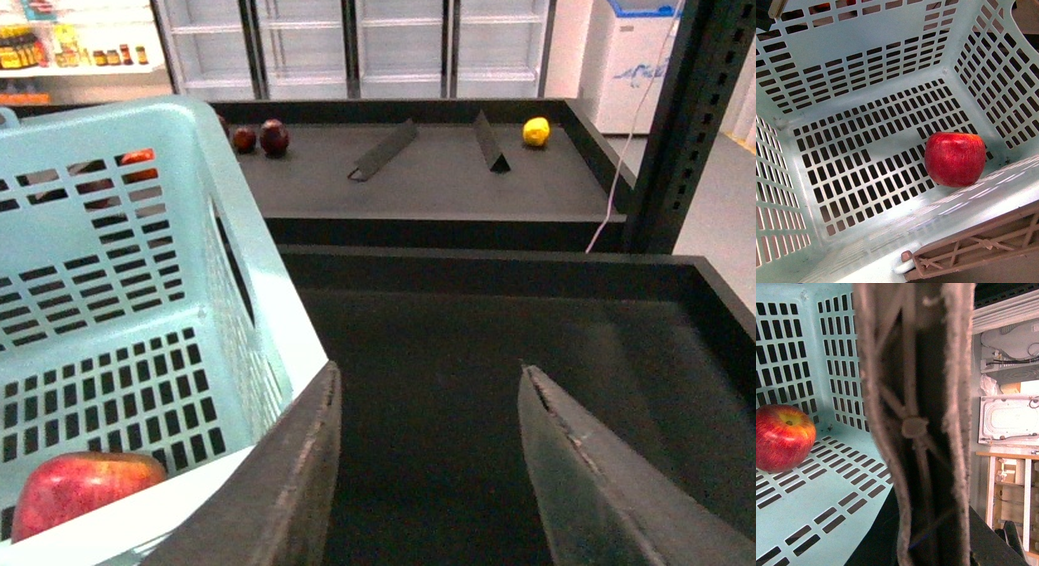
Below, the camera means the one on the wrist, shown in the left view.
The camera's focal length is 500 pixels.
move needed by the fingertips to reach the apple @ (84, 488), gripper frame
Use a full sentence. To touch the apple @ (84, 488), the robot must shift its gripper 184 mm to the left, 185 mm down and 109 mm forward.
